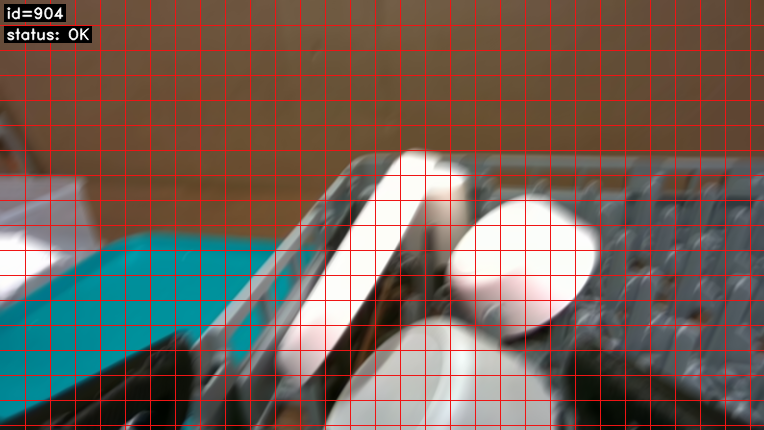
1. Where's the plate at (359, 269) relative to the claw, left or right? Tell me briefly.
For the plate at (359, 269), it's left.
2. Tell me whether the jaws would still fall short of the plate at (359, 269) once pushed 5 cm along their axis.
Yes
